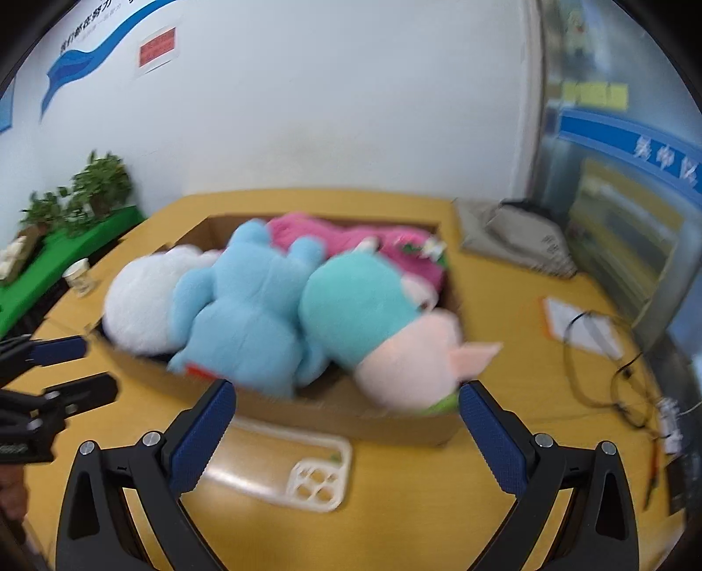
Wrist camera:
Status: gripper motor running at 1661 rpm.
1. Between the blue plush @ (246, 308) and the shallow cardboard box @ (395, 422), which is further from where the shot was taken? Tell me briefly.
The blue plush is the farther one.
2. I want to know how far the surface at (318, 460) is from the camera. No need to be exact. Tell me briefly.
The surface at (318, 460) sits about 22 centimeters away.
3. Estimate the real-world distance between the surface at (455, 140) and the white plush @ (141, 299). No need to be exact. Tell me briefly.
About 90 centimeters apart.
4. From this vantage point, how far off is the white plush @ (141, 299)? No need to be exact. Tell me briefly.
Maybe 23 centimeters.
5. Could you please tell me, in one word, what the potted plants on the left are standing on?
Table
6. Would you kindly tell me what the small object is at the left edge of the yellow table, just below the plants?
A paper cup
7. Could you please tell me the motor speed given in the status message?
1661 rpm
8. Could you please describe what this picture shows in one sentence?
A cardboard box full of colorful plush toys sits on a yellow table, with gripper jaws in the foreground and green plants, a white wall and a glass door behind.
